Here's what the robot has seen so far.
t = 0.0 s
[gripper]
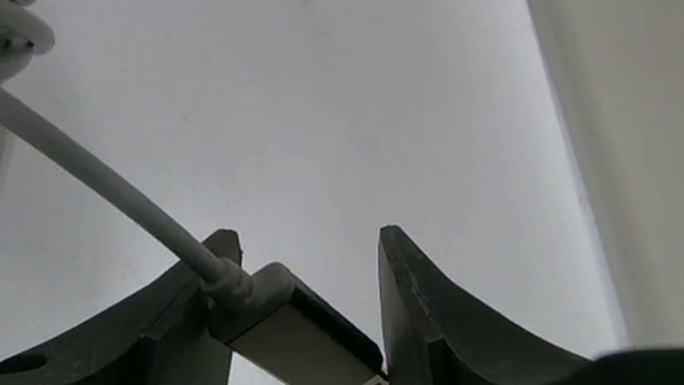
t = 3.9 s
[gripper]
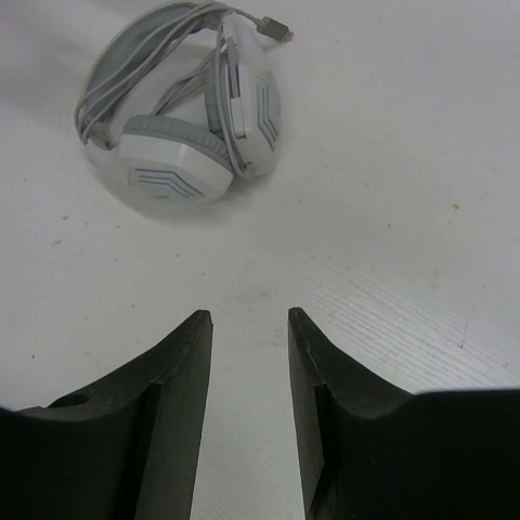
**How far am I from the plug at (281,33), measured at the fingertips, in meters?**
approximately 0.420 metres

